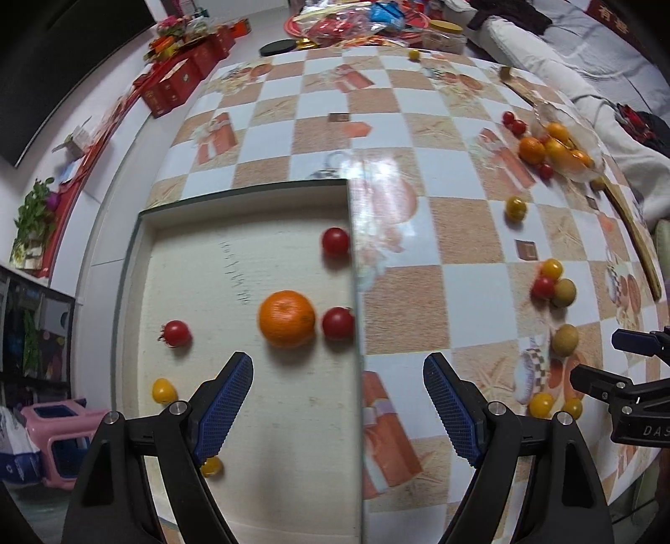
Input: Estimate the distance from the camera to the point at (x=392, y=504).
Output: I'd estimate 0.143 m.
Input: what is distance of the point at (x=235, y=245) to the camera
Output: The depth is 0.209 m.
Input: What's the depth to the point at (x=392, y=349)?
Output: Approximately 0.181 m.
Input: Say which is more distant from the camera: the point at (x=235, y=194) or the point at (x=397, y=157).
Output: The point at (x=397, y=157), I'd say.
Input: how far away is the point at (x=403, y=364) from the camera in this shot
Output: I'd say 0.176 m.
